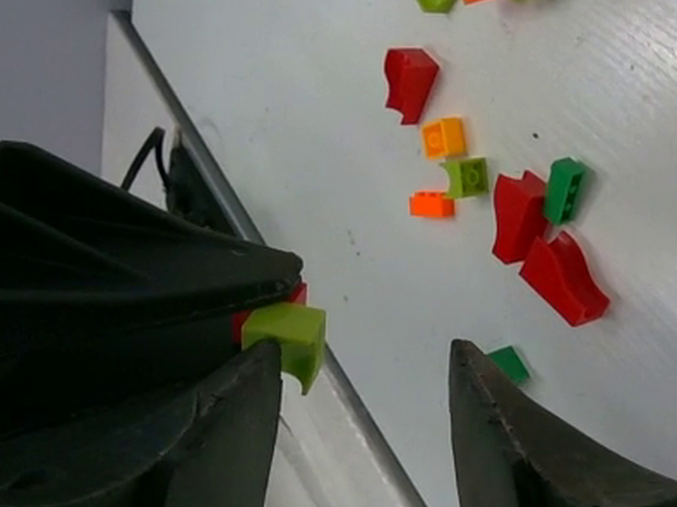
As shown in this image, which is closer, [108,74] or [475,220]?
[475,220]

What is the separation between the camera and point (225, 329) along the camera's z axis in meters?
0.157

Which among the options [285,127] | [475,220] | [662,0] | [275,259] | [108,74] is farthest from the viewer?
[108,74]

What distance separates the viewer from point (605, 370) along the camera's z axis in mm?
250

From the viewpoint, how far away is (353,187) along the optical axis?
38.0 cm

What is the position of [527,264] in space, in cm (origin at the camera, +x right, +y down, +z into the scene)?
(7.3, 0.4, 25.6)

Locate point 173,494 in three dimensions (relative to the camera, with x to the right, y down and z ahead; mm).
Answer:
(-18, 27, 76)

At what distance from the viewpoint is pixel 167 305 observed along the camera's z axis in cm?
14.8

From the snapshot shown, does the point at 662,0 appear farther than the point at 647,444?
No

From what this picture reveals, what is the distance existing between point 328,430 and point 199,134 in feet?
0.882

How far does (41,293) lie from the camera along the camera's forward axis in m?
0.137

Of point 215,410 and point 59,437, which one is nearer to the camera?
point 215,410

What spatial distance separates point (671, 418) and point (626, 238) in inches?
2.59

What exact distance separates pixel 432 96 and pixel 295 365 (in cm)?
18.9

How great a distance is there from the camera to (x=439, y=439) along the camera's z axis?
1.155 feet

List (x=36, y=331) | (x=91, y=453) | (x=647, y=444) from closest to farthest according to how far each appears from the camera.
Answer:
(x=91, y=453) → (x=36, y=331) → (x=647, y=444)

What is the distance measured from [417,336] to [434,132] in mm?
112

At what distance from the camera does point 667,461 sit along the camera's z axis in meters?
0.232

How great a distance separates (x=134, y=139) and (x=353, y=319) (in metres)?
0.393

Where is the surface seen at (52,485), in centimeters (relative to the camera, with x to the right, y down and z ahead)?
(-3.0, 2.4, 7.1)

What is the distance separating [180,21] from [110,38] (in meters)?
0.181

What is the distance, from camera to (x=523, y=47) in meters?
0.258

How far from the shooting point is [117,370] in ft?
0.483
